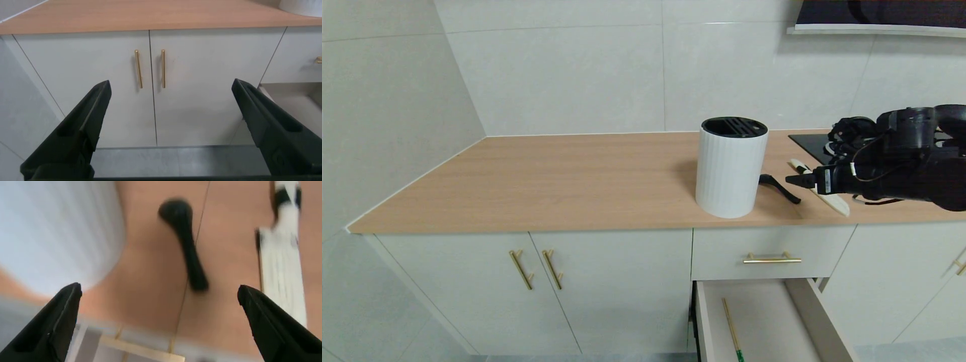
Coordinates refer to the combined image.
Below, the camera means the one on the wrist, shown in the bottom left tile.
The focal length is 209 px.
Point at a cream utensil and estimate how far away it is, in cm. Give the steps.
Pixel: (284, 251)
Edge pixels: (258, 255), (299, 253)
Apparent size = sqrt((299 - 258)^2 + (255 - 253)^2) = 41 px
Actual size: about 6.2 cm
Depth = focal length * actual size / apparent size = 209 * 6.2 / 41 = 31.6 cm
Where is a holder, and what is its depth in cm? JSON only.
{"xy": [25, 232], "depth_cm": 16.7}
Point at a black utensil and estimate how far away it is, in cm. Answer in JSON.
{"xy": [185, 244], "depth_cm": 29.8}
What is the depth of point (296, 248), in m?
0.30
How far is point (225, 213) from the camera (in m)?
0.35
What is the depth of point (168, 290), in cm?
28.5
